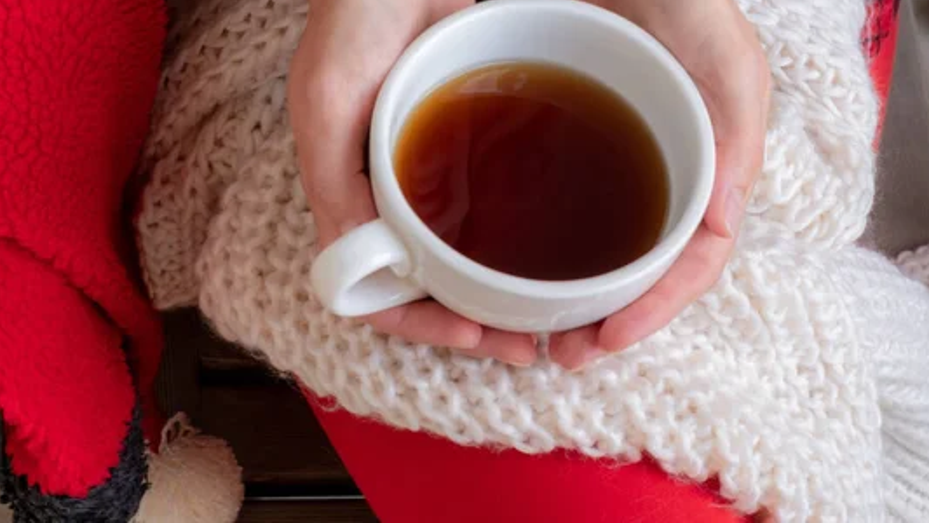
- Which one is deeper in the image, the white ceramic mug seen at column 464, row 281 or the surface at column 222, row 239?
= surface at column 222, row 239
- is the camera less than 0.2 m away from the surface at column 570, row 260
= No.
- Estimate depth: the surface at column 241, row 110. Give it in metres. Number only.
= 0.616
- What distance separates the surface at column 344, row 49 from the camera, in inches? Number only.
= 21.5
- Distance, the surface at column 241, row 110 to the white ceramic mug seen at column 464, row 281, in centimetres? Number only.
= 16.4
